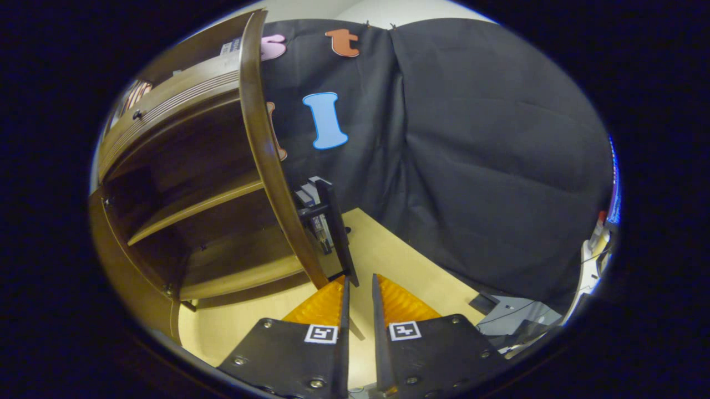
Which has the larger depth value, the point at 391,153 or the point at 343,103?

The farther one is the point at 391,153.

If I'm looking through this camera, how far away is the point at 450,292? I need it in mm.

The camera is 313 mm from the point at 450,292.

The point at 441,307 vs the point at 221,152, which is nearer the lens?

I'd say the point at 441,307.

